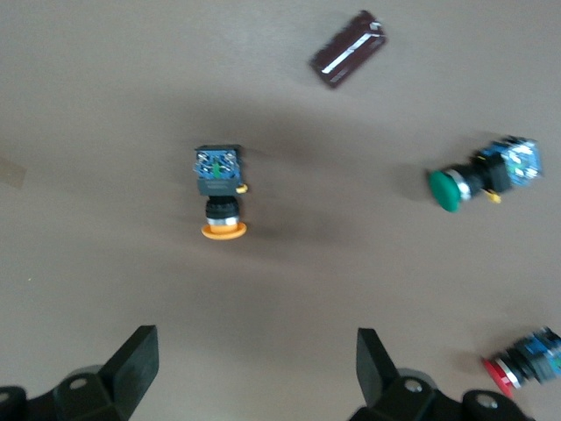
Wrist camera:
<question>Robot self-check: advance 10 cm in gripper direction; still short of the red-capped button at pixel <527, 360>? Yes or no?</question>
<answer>Yes.</answer>
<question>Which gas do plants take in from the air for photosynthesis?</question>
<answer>Carbon dioxide</answer>
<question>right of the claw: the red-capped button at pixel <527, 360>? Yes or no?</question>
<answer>Yes.</answer>
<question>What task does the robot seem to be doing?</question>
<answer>Picking up small parts</answer>
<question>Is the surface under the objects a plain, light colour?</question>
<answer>Yes, it is</answer>
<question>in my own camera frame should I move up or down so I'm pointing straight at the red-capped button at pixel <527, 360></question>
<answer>Down.</answer>
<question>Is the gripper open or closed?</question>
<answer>Open</answer>
